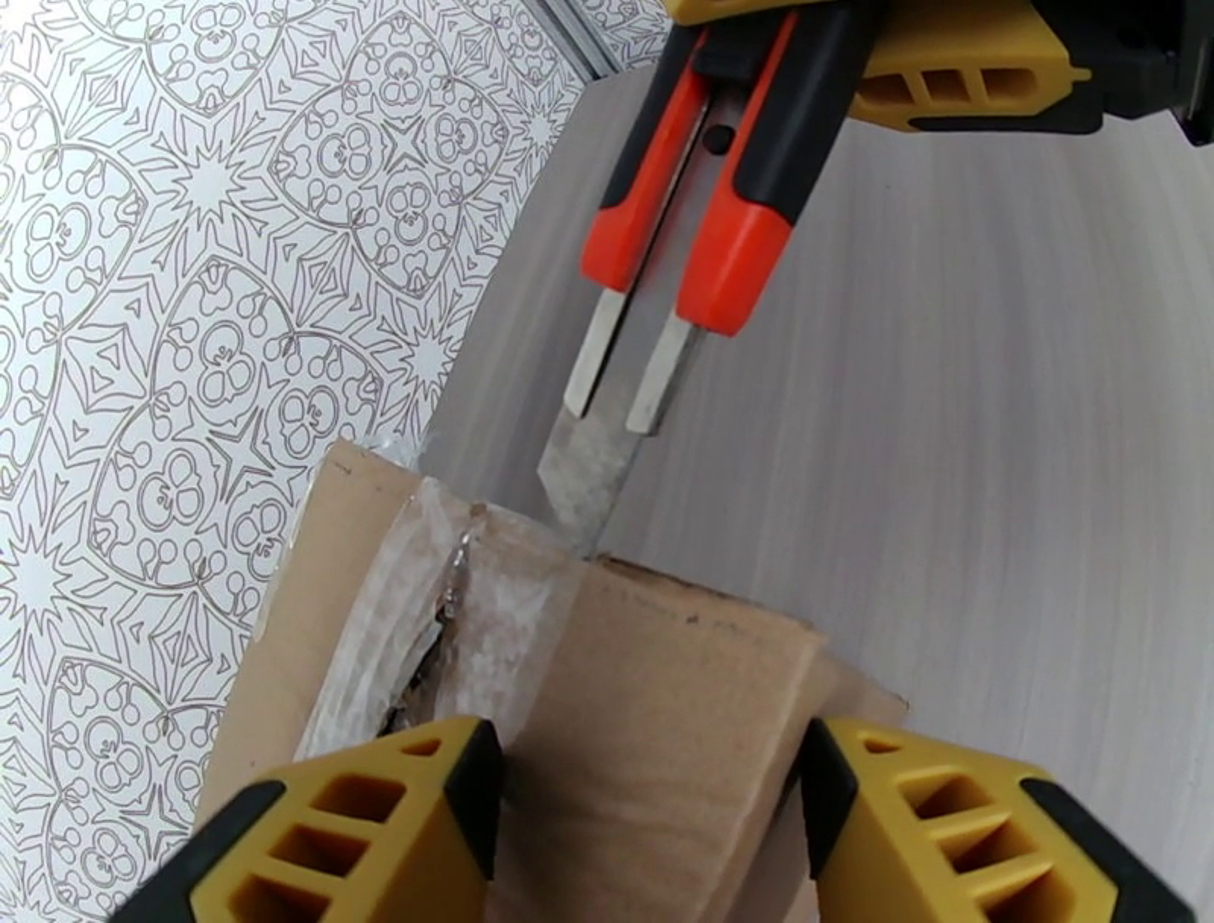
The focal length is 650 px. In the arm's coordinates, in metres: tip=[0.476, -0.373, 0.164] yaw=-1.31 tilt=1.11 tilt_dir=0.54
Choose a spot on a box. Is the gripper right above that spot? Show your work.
Box: pixel (651, 700)
Going straight down, the gripper lands at: (658, 754)
Error right in the picture ≈ 0.005 m
Error up in the picture ≈ 0.007 m
Picture right, in the arm's axes = (cos(yaw), sin(yaw)) = (cos(-1.31), sin(-1.31)) = (0.258, -0.966)
Picture up, in the arm's axes = (-sin(yaw), cos(yaw)) = (0.966, 0.258)
Move = error right × picture right + error up × picture up = 0.005 × (0.258, -0.966) + 0.007 × (0.966, 0.258) = (0.008, -0.003) m
Target = tip + move = (0.476, -0.373) + (0.008, -0.003) = (0.484, -0.376) m
Length of the move = √(0.008² + (-0.003)²) = 0.009 m
Lined up (within 0.02 m)? 0.009 < 0.02, so yes
